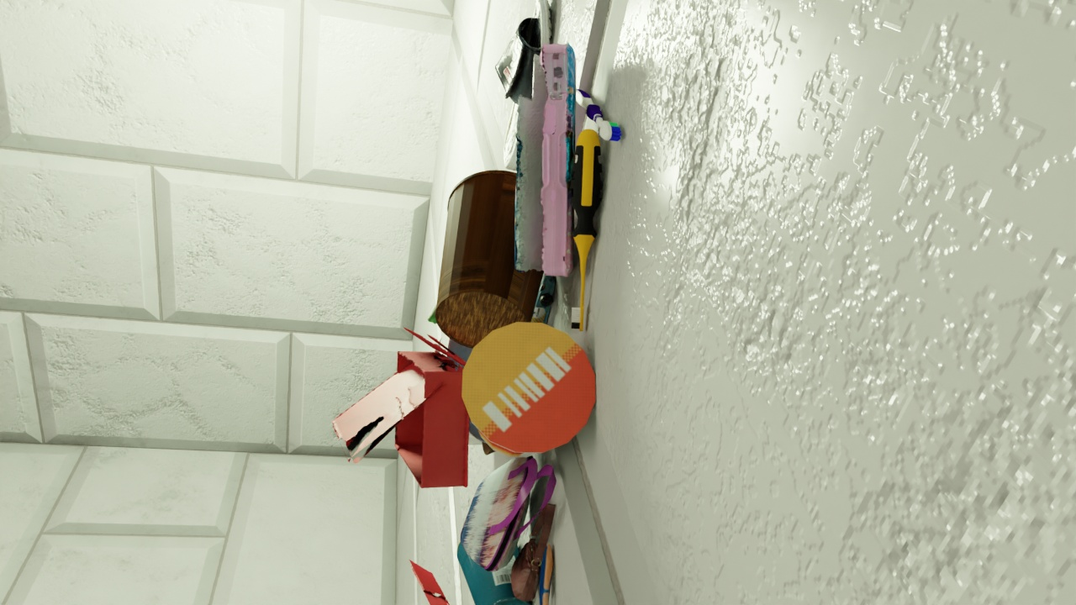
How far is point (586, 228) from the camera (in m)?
0.74
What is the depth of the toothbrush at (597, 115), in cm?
77.5
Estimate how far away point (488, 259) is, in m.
0.80
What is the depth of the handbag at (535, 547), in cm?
84.5
